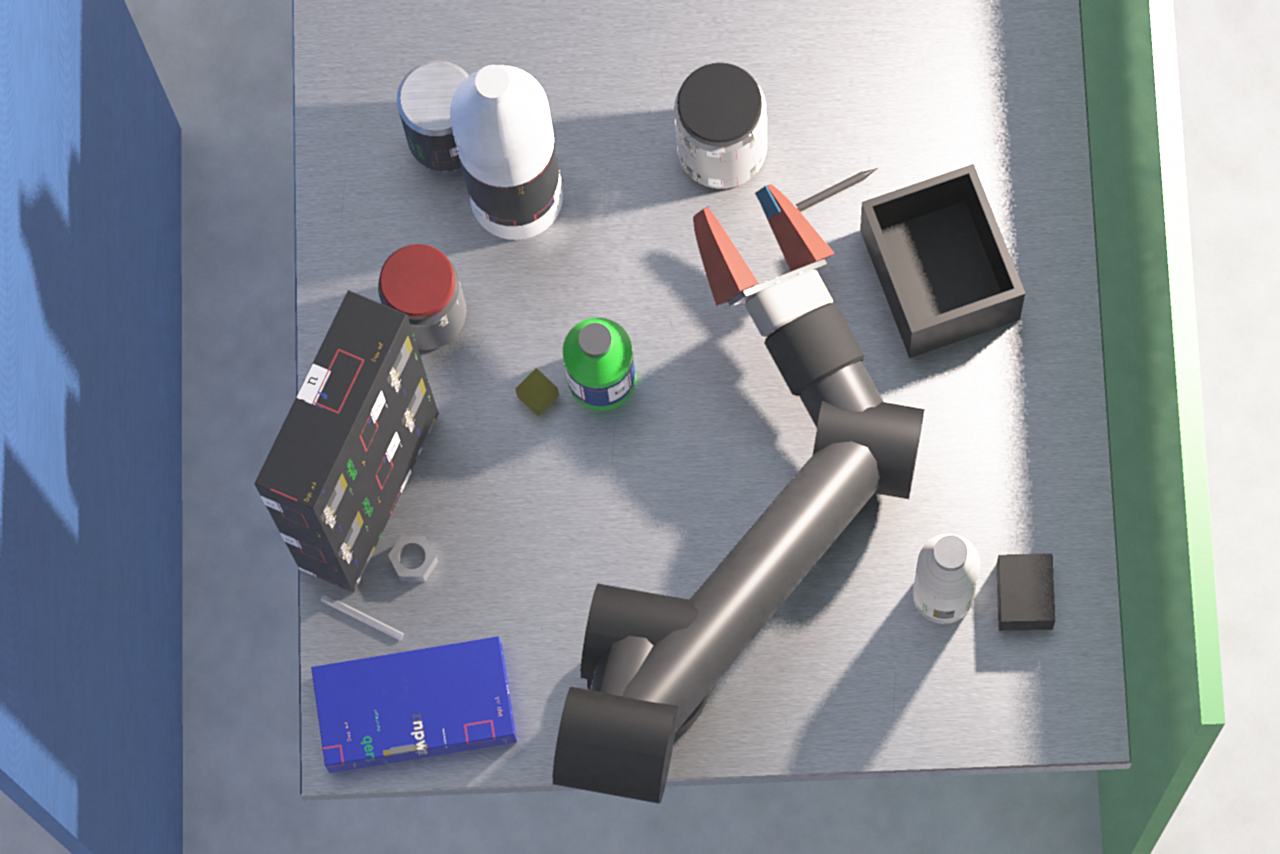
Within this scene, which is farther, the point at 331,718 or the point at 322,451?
the point at 331,718

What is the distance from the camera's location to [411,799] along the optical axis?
436.4cm

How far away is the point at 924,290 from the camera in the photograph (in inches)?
143.99

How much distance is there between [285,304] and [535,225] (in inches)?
36.01

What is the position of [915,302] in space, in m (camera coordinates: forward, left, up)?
(3.655, -0.257, 0.116)

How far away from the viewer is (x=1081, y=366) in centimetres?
363.6

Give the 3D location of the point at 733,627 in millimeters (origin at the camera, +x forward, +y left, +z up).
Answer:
(3359, -80, -172)

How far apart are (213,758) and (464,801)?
287mm

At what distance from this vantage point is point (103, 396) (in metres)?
3.94

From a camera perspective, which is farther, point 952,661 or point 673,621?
point 952,661

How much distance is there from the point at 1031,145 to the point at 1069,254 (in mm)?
113

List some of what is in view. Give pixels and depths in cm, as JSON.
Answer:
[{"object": "jar", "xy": [424, 293], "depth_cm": 356.5}]

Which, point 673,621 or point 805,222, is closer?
point 673,621

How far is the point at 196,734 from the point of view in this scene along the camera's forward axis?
14.408 feet

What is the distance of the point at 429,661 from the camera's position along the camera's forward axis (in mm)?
3544

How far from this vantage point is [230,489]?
4.46 meters

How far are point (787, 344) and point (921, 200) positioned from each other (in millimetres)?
220

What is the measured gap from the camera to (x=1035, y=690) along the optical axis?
3.56 m
